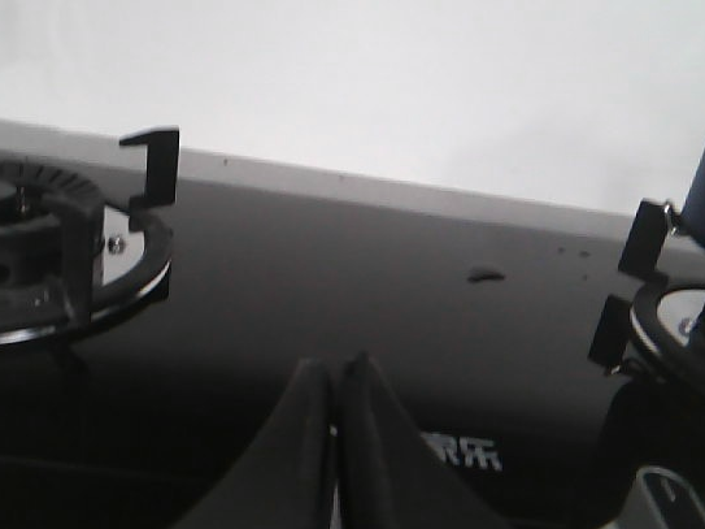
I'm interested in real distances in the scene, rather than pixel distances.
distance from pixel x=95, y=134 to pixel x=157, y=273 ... 0.274 m.
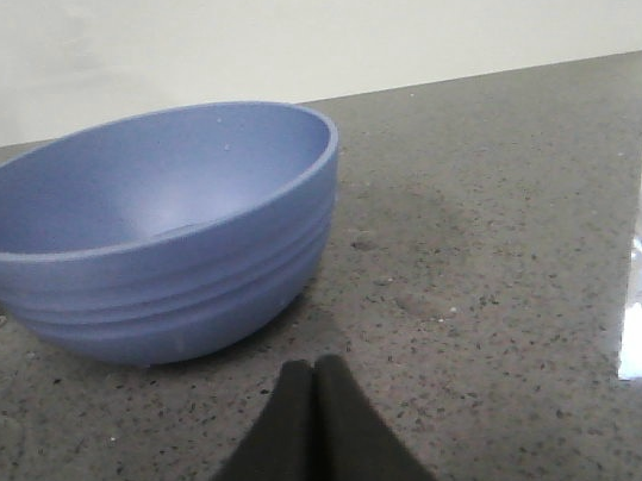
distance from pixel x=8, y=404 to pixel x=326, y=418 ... 0.189 m.
